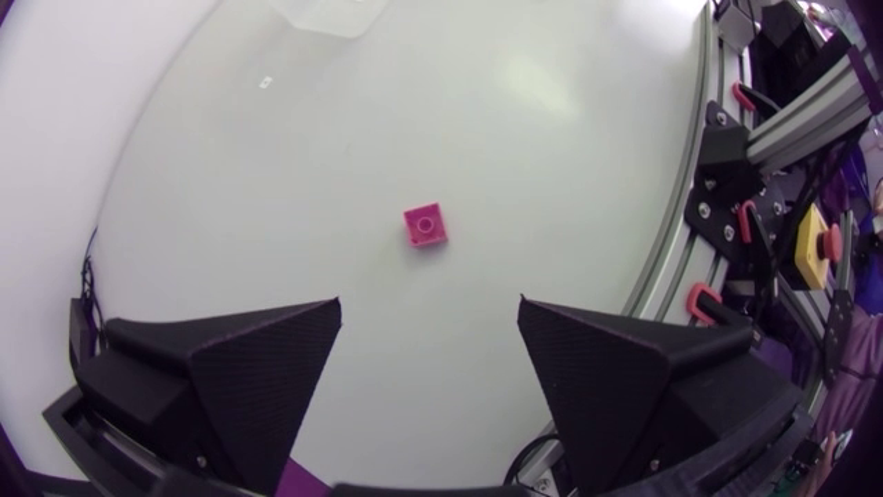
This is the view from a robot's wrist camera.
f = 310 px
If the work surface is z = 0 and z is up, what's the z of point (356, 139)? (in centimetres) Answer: 0.0 cm.
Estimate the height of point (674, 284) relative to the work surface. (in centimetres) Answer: 3.5 cm.
